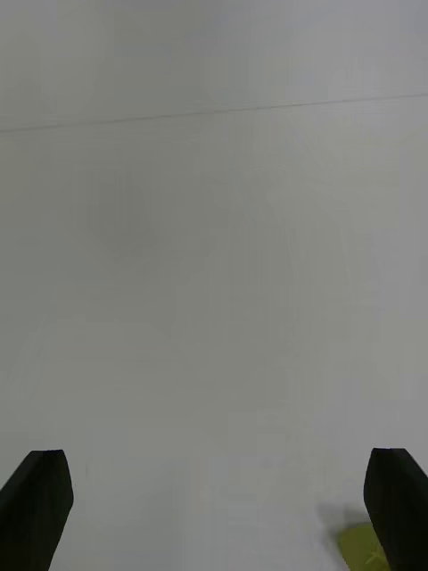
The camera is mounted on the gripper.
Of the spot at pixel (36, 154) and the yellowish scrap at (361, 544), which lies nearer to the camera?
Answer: yellowish scrap at (361, 544)
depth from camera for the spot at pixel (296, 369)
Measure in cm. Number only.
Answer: 26.2
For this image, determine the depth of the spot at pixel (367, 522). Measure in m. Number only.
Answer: 0.251
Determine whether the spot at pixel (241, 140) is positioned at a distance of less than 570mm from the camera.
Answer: yes
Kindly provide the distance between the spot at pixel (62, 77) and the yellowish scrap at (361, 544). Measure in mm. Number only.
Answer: 422
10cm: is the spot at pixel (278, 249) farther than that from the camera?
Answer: yes
